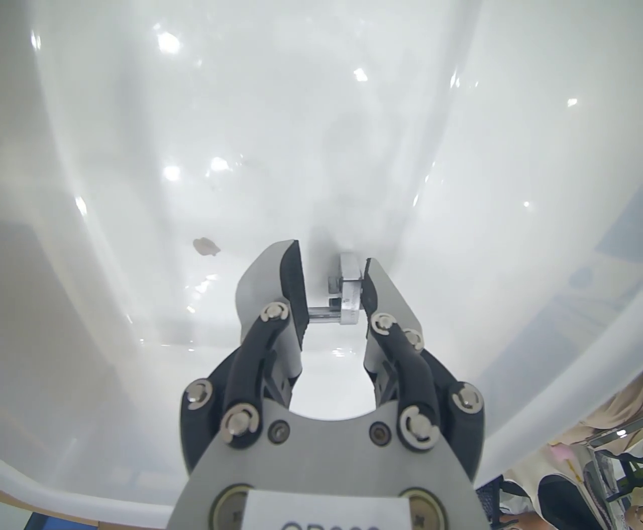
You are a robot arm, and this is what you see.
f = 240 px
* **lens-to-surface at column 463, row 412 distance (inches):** 2.7
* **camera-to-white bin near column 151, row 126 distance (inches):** 3.8
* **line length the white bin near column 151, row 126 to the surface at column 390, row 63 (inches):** 3.9
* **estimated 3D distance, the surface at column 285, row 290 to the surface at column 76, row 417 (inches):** 7.1
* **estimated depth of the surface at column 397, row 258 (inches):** 5.5
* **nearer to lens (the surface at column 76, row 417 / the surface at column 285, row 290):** surface at column 285, row 290
